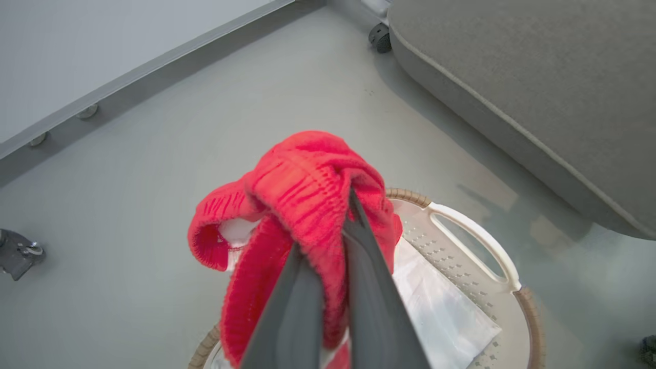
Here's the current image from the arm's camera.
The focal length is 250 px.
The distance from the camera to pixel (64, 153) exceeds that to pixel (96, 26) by 0.085 m.
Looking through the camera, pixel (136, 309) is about 0.334 m away.
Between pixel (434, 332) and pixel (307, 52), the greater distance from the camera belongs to pixel (307, 52).
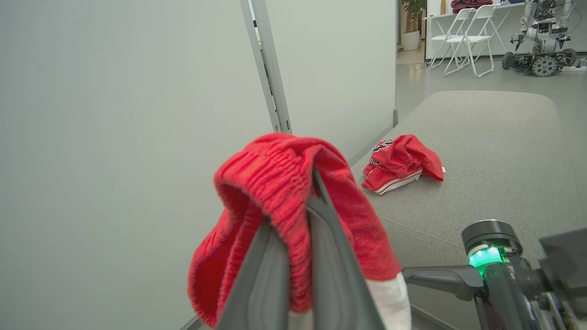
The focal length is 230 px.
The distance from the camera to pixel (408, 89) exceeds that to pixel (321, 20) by 2.004 m.
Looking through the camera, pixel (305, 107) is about 0.875 m away.
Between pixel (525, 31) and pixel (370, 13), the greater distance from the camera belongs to pixel (525, 31).
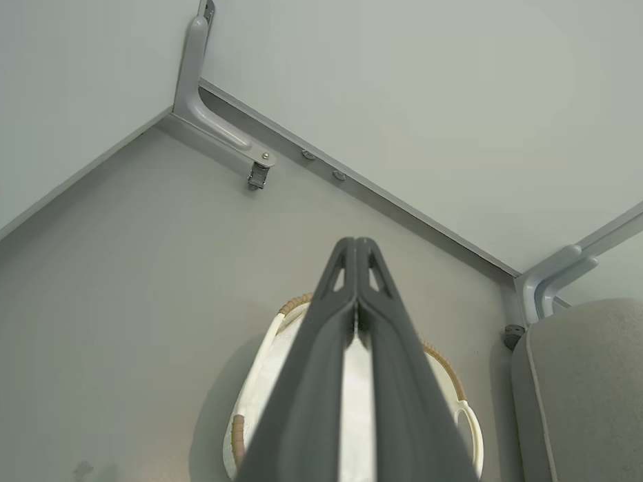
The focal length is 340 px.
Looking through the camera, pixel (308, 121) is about 0.733 m away.
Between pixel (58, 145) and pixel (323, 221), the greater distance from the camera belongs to pixel (323, 221).
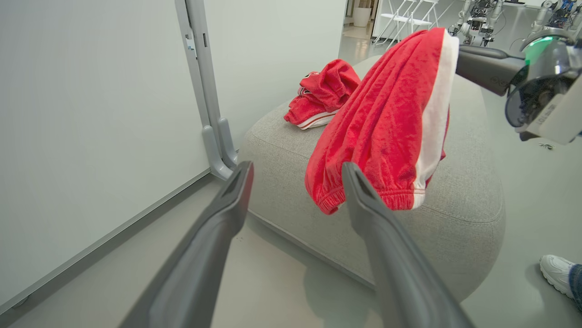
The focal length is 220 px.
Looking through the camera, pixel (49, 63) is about 0.375 m away.
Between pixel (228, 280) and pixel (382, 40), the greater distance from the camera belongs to pixel (382, 40).
